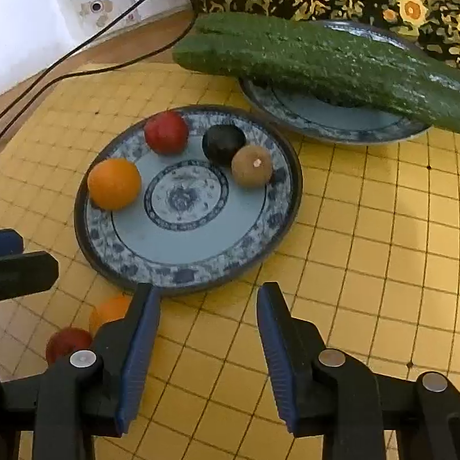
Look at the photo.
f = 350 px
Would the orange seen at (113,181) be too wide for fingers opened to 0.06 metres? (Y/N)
N
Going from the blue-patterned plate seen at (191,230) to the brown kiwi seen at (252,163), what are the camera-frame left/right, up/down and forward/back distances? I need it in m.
Right 0.036 metres / up 0.039 metres / back 0.008 metres
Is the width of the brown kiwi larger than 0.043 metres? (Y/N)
N
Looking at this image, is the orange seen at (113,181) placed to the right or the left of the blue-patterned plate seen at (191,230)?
Left
